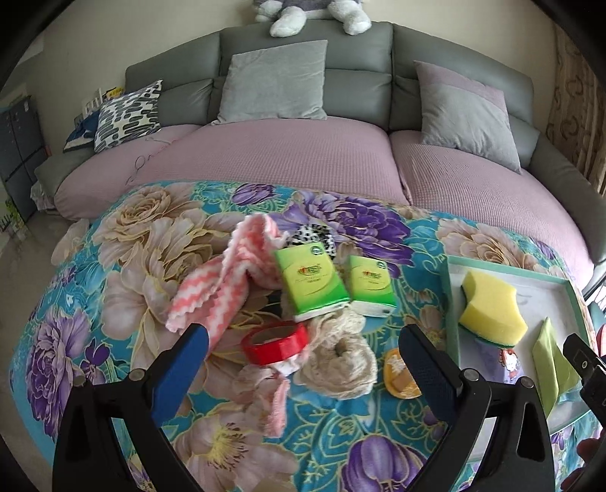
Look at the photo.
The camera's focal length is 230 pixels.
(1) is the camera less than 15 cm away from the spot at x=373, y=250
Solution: no
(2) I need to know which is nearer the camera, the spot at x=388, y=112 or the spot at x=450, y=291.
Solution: spot at x=450, y=291
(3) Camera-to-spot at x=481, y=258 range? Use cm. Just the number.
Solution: 27.1
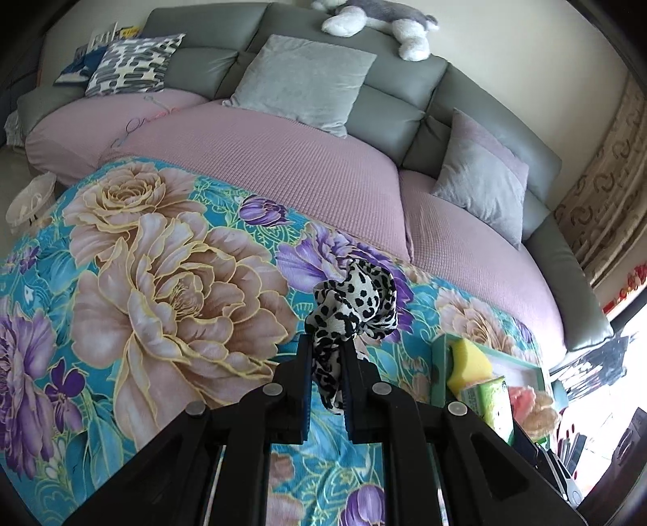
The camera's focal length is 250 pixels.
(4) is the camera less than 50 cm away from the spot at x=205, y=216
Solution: yes
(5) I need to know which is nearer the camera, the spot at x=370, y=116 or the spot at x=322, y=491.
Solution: spot at x=322, y=491
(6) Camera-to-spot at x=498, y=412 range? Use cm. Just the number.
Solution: 13.1
